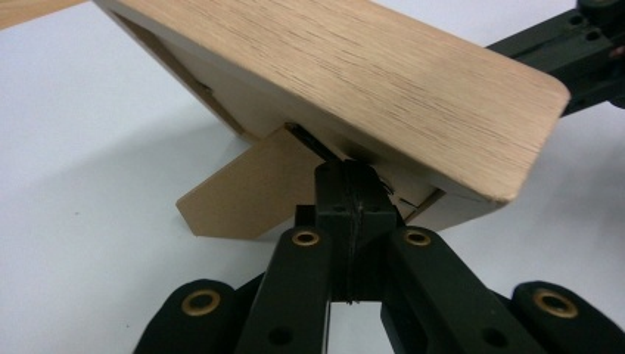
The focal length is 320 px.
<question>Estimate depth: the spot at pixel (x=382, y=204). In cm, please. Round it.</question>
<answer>Around 8 centimetres.</answer>
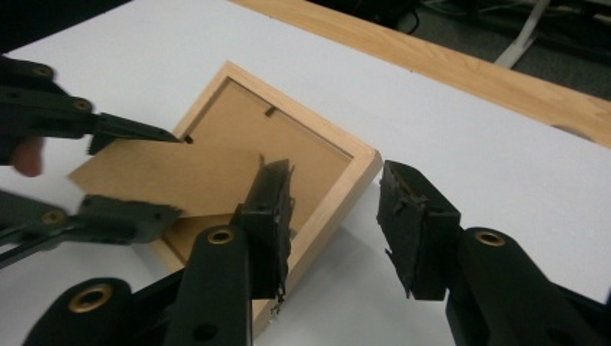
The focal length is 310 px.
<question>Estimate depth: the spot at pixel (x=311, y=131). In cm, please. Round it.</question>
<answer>Around 17 centimetres.</answer>
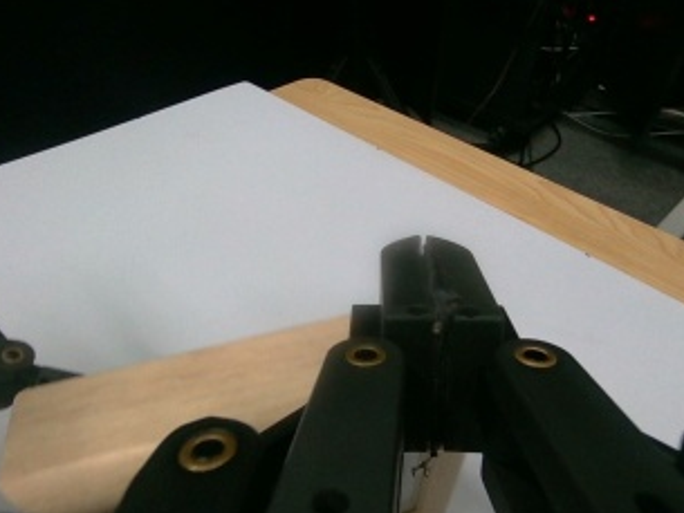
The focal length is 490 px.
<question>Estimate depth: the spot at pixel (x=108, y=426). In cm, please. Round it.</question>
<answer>Around 12 centimetres.</answer>
